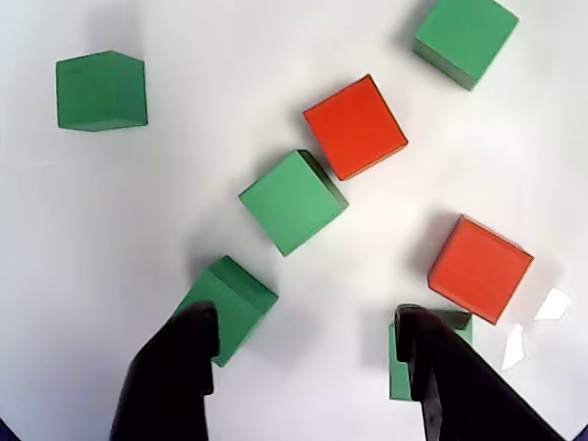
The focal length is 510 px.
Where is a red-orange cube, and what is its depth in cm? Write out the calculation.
Position in the image: (354, 126)
Edge pixels: (335, 94), (374, 163)
Apparent span = √((374 - 335)² + (163 - 94)²) = 79 px
Physical span ≈ 2.3 cm
Depth = focal length × physical span / apparent span = 510 × 2.3 / 79 = 14.8 cm
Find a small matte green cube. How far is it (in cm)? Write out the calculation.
Position in the image: (242, 299)
Edge pixels: (193, 285), (250, 333)
Apparent span = √((250 - 193)² + (333 - 285)²) = 75 px
Physical span ≈ 2.3 cm
Depth = focal length × physical span / apparent span = 510 × 2.3 / 75 = 15.6 cm
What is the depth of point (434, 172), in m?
0.161
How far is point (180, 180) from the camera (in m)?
0.166
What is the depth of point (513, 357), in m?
0.162
